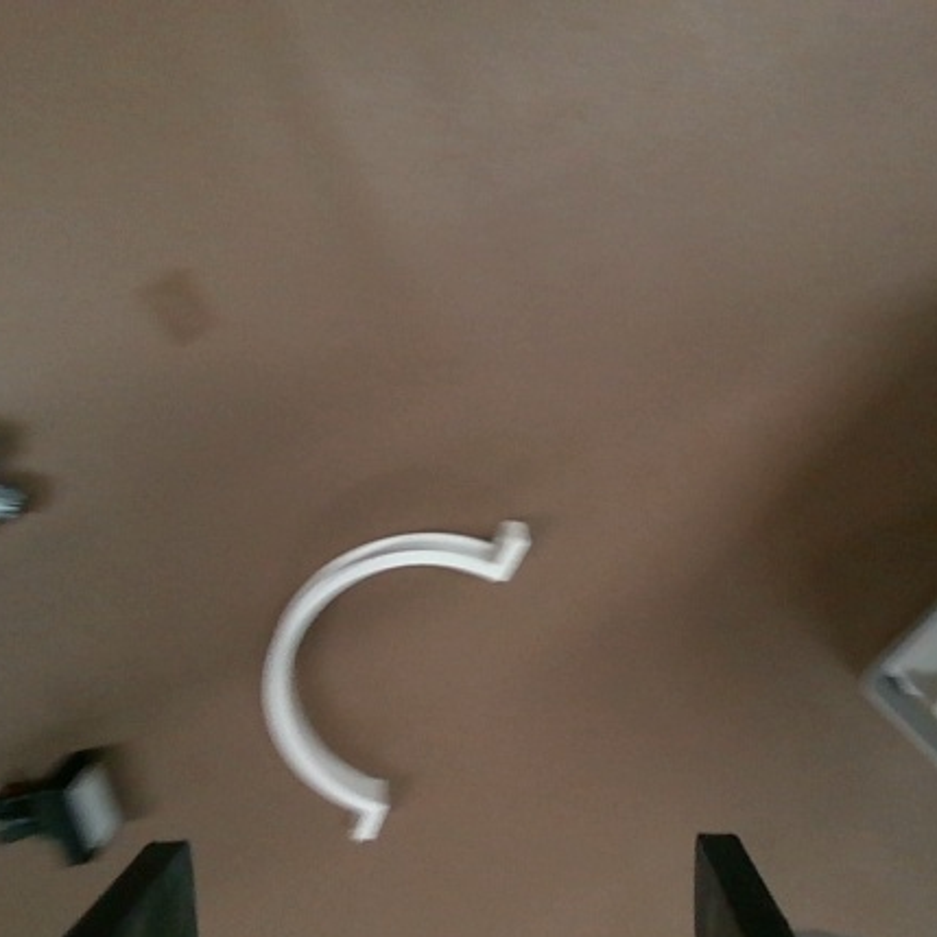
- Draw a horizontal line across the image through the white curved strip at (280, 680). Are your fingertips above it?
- No.
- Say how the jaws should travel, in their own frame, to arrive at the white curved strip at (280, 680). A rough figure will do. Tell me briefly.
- It's 11 centimeters left, 4 centimeters down and 27 centimeters forward.
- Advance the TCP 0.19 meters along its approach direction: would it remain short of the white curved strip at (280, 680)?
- yes
